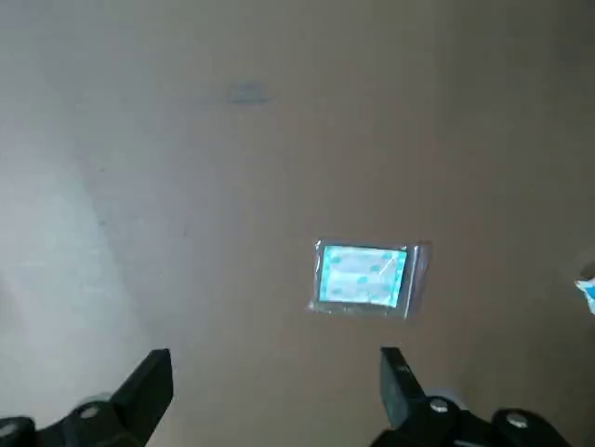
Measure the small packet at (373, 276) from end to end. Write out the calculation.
Physical span: about 12.4 cm
Edge pixels: (316, 273), (423, 280)
Apparent span = sqrt((423 - 316)^2 + (280 - 273)^2) = 107 px
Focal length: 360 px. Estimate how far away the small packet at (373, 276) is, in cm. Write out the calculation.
Depth = focal length * physical span / apparent span = 360 * 12.4 / 107 = 41.7 cm
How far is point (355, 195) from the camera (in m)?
0.373
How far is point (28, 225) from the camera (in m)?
0.374
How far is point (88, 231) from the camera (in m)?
0.378
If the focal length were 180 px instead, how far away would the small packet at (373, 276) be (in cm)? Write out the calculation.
Depth = focal length * physical span / apparent span = 180 * 12.4 / 107 = 20.9 cm
